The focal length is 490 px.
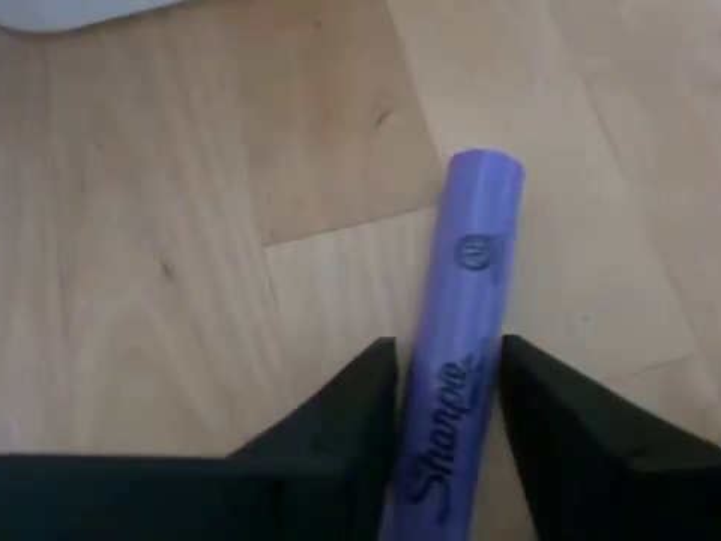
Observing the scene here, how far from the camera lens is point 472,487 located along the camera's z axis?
8.6 centimetres

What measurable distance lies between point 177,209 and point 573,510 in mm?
91

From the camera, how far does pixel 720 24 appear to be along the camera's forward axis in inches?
4.77

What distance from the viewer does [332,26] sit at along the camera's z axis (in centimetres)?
11.6

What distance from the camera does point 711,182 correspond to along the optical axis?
111 millimetres

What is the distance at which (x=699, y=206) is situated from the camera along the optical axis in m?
0.109

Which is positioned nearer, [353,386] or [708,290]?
[353,386]

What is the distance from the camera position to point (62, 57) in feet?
0.364

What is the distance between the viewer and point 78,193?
10.4 centimetres

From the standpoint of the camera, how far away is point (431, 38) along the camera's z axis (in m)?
0.116

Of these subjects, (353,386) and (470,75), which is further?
(470,75)

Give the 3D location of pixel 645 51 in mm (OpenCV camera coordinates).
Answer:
(73, -56, 118)

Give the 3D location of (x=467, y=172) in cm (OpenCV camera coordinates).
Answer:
(2.1, -2.0, 9.5)

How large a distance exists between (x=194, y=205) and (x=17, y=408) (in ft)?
0.164

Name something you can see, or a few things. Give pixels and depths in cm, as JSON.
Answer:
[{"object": "purple highlighter", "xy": [461, 353], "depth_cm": 8.7}]

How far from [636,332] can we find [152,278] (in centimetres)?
10.3

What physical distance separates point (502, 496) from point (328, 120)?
8.6 cm
